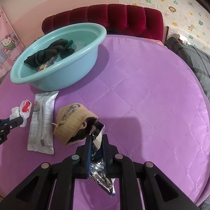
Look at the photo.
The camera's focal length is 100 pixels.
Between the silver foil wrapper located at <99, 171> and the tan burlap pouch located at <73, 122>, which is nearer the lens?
silver foil wrapper
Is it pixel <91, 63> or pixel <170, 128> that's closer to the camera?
pixel <170, 128>
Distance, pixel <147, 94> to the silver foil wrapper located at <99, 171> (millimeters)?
156
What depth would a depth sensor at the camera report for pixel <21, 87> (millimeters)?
238
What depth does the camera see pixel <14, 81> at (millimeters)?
125
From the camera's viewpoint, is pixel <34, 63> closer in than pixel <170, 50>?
Yes.
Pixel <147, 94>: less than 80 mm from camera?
No.
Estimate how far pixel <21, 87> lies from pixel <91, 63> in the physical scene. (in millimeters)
249
